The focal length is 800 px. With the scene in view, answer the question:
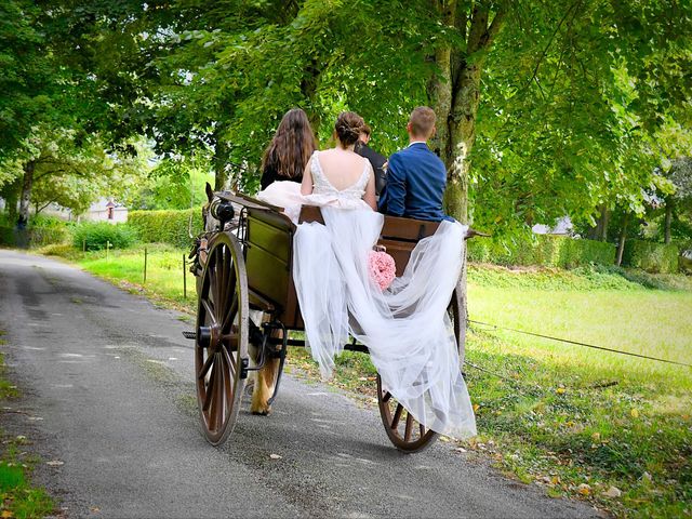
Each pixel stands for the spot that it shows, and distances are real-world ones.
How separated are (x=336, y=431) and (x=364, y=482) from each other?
140 centimetres

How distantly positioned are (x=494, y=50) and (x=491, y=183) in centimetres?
320

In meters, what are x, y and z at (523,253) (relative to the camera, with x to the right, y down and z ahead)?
(7.65, -0.26, 34.44)

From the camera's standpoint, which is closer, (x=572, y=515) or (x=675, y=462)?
(x=572, y=515)

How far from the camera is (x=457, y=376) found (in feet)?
16.1

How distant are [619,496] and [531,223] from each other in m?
11.5

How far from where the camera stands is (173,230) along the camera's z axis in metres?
43.2

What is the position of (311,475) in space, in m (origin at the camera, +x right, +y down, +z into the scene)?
(-0.21, 1.31, 4.86)

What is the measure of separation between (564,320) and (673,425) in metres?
10.7

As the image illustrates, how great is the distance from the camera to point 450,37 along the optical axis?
10.0m

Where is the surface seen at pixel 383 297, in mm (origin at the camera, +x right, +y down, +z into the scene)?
(236, 242, 5059)

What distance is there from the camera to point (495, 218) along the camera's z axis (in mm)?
15539

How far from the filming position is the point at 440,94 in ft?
38.0

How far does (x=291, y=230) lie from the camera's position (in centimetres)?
505

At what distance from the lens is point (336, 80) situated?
14656mm

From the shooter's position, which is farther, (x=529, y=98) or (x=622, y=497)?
(x=529, y=98)

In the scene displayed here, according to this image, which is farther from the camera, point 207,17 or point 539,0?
point 207,17

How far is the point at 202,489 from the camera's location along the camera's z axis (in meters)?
4.45

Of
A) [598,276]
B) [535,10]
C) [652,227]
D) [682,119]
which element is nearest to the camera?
[682,119]

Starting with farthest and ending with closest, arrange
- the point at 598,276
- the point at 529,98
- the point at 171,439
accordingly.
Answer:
the point at 598,276, the point at 529,98, the point at 171,439

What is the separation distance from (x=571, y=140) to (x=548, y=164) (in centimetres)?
114

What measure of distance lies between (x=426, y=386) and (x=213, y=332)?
1.59 metres

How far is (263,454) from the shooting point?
5254mm
